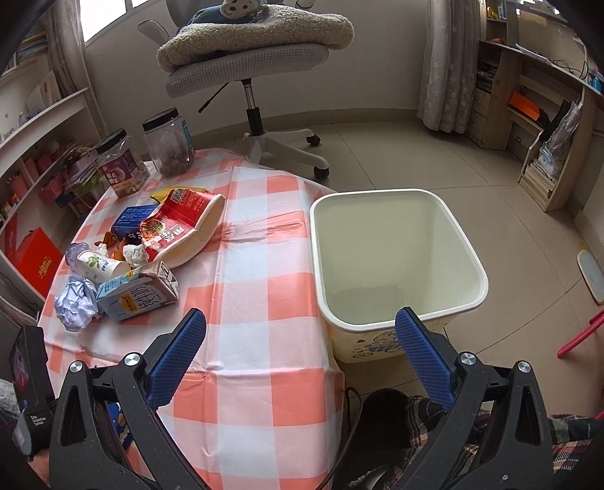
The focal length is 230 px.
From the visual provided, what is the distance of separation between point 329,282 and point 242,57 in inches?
23.20

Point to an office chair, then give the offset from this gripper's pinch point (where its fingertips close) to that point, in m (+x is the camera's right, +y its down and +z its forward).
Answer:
(256, 67), offset (-0.116, -0.488, 0.322)

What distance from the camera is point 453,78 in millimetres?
795

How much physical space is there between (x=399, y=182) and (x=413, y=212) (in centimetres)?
51.7

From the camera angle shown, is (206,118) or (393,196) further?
(206,118)

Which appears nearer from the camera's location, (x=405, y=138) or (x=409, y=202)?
(x=409, y=202)

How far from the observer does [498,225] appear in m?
0.63

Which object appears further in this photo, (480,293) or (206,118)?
(206,118)

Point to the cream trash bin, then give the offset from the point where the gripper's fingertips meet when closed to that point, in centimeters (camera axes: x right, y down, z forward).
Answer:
[396,264], offset (19.7, 0.1, 33.2)

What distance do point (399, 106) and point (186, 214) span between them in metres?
1.47

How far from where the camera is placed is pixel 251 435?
158 mm

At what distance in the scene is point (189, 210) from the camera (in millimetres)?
315

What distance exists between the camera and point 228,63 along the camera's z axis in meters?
0.42

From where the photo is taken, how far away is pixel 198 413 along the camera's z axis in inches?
6.76

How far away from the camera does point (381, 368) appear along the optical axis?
0.42 m

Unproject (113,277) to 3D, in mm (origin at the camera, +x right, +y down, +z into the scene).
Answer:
(-265, 43, 244)

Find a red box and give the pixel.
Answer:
(35, 256)

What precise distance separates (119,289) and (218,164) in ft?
1.17

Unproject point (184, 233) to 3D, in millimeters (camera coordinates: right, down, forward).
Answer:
(-165, -19, 295)

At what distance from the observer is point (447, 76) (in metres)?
0.81
